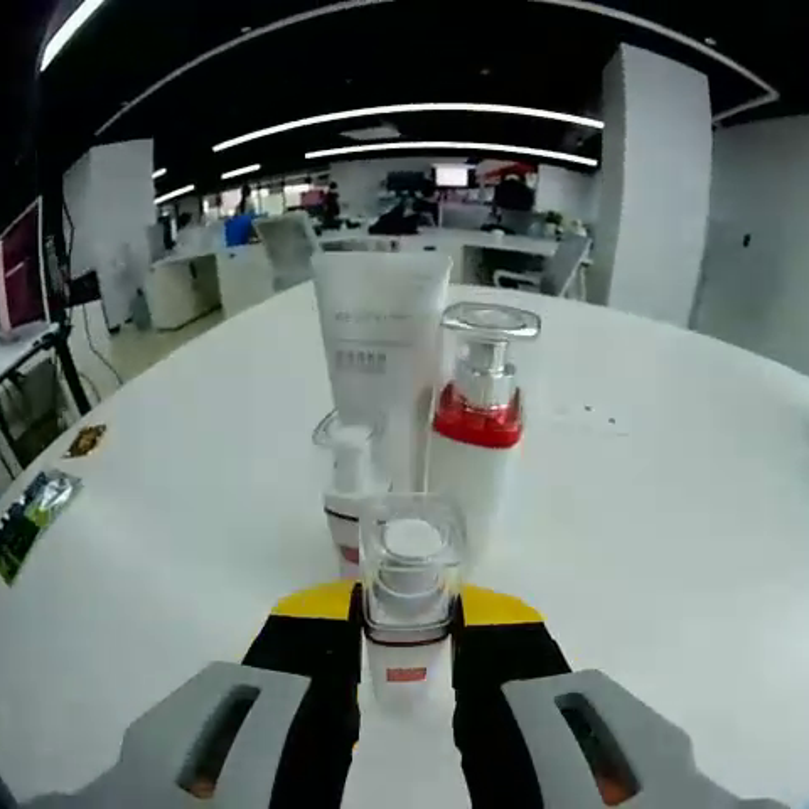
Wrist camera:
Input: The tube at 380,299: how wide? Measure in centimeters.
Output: 4.9cm.
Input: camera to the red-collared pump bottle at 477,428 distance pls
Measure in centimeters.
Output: 14.0cm.
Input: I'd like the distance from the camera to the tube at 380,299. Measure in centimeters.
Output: 13.7cm.
